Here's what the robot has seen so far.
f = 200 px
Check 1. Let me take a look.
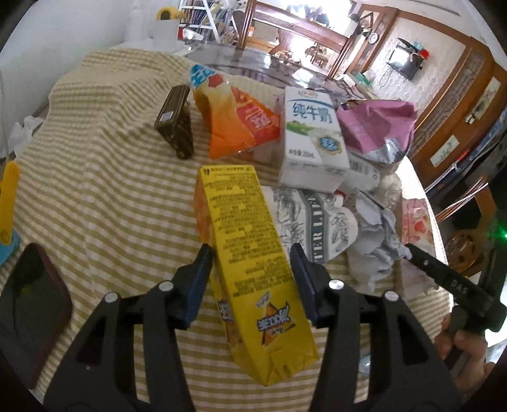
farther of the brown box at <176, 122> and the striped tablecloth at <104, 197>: The brown box.
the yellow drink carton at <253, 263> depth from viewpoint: 10.1 cm.
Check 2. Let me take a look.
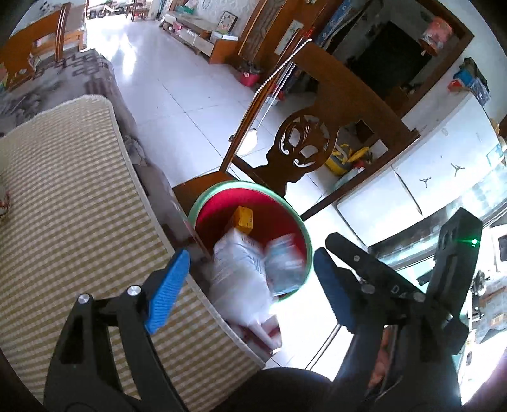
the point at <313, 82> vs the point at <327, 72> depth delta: 187.5 cm.
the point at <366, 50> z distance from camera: 225.8 cm.
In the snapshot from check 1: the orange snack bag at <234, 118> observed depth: 18.9 cm.
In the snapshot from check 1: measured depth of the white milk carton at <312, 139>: 14.9 cm.
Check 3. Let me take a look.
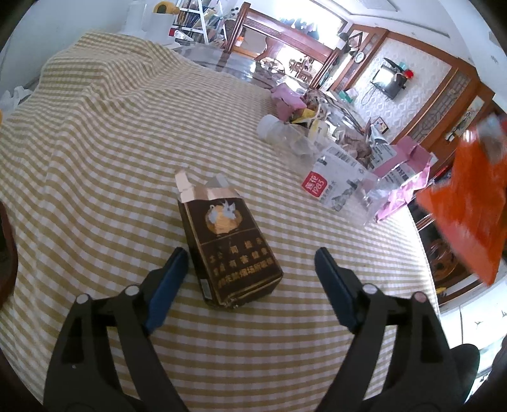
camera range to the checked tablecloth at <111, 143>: 14.2 cm.
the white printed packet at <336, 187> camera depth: 19.2 cm.
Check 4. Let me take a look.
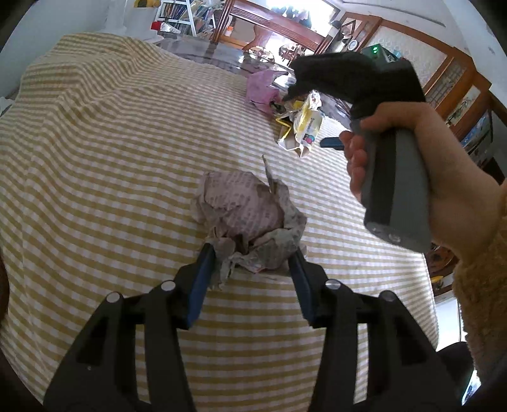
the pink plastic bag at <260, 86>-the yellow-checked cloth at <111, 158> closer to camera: The yellow-checked cloth.
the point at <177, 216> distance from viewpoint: 13.4 cm.
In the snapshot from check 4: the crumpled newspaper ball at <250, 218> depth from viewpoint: 12.1 cm.
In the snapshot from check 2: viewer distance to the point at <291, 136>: 54.0 cm.
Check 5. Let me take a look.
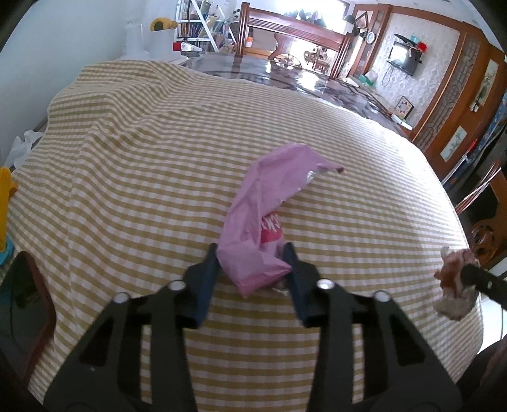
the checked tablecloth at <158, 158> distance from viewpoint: 17.3 cm.
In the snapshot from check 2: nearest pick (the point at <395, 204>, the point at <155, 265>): The point at <155, 265>.
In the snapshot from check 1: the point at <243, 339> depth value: 7.9 cm.
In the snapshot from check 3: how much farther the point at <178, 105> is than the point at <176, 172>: 5.8 cm.
